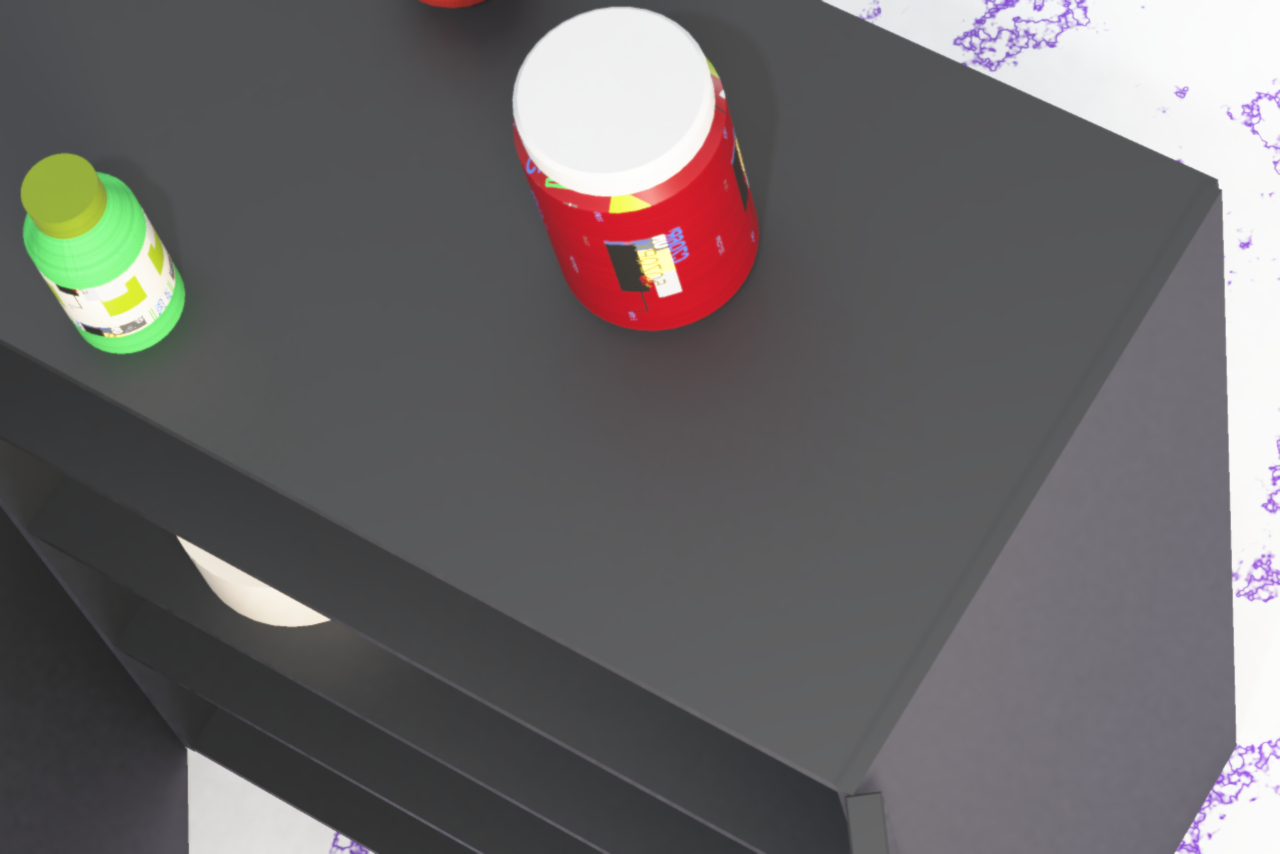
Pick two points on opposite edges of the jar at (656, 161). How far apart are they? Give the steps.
Actual size ~ 7.8 cm
Edge pixels: (534, 197), (736, 139)
Size in pixels = sqrt((736 - 534)**2 + (197 - 139)**2) = 210 px
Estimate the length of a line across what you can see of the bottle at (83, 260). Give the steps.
Actual size ~ 4.6 cm
Edge pixels: (47, 283), (148, 220)
Size in pixels = sqrt((148 - 47)**2 + (283 - 220)**2) = 119 px
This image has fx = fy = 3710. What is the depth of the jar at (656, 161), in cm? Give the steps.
Depth = focal length * actual size / size in pixels = 3710 * 7.8 / 210 = 137.8 cm
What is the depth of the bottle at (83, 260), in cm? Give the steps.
Depth = focal length * actual size / size in pixels = 3710 * 4.6 / 119 = 143.4 cm
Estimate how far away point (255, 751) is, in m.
2.074
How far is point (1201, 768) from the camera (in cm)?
193.4
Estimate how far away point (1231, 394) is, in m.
2.082
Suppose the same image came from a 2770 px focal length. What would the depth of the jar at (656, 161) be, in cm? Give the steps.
Depth = focal length * actual size / size in pixels = 2770 * 7.8 / 210 = 102.9 cm
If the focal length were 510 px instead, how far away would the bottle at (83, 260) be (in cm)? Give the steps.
Depth = focal length * actual size / size in pixels = 510 * 4.6 / 119 = 19.7 cm
